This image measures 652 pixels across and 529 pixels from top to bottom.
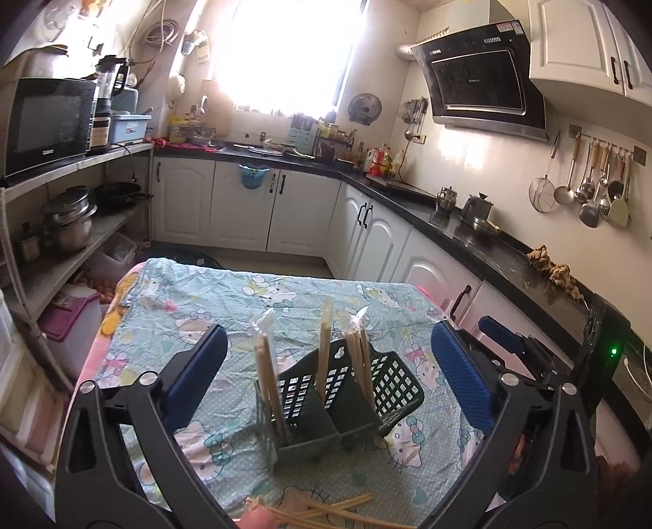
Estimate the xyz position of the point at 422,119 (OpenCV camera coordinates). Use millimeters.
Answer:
(764, -1099, 1656)

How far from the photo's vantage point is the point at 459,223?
3.351ft

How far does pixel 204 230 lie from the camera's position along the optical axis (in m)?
1.530

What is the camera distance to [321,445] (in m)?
0.198

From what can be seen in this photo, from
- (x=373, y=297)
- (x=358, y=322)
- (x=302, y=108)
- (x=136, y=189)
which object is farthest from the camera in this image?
(x=302, y=108)

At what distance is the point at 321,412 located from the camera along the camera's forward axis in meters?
0.219

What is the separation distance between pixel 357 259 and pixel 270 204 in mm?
667

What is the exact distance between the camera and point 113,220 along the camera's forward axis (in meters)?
0.904

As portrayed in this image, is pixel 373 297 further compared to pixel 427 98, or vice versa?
pixel 427 98

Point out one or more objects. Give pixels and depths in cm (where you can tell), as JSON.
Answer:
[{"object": "black counter", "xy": [490, 244]}, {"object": "cartoon-print cloth", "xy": [286, 300], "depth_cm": 52.7}, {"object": "microwave", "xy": [45, 123]}, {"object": "dark green slotted utensil caddy", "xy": [350, 390], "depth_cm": 26.1}]

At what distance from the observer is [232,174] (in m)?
1.406

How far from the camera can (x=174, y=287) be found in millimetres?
452

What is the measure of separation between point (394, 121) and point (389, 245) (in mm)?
1548

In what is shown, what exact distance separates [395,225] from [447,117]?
3.121 ft

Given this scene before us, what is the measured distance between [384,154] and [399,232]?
3.431 feet

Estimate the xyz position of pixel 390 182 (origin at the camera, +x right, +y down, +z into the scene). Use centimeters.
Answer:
(36.5, -43.6, 134.2)

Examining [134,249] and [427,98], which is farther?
[427,98]

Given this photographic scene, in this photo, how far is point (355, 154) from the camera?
1.990 meters
